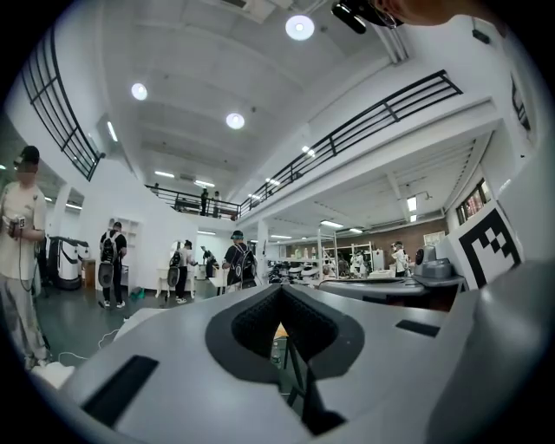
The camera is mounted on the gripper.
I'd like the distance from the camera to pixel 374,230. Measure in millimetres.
5400 mm.
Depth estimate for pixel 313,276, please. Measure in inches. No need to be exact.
101 in.
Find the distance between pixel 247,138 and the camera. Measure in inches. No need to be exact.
179 in.
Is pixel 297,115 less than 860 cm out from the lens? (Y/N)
Y.
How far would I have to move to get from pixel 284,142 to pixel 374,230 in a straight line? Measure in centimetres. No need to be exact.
546 cm.
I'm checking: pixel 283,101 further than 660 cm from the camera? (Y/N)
N.
